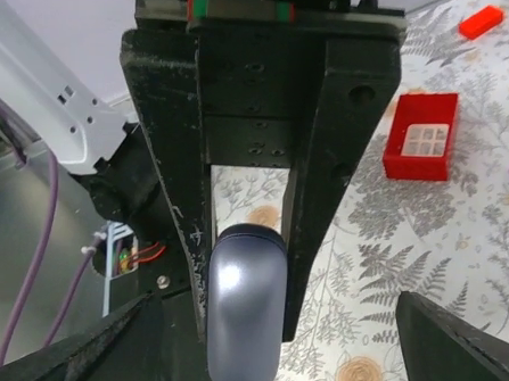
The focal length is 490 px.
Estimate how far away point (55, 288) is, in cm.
60.7
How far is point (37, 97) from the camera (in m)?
0.411
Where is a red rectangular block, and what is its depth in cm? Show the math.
Position in the image: (484, 21)
Edges: (462, 34), (501, 10)
Apparent size = sqrt((501 - 462)**2 + (34 - 10)**2) = 46 px
Physical size ~ 5.6 cm
Depth = focal length * physical size / apparent size = 490 * 5.6 / 46 = 59.7 cm
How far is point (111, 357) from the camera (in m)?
0.104
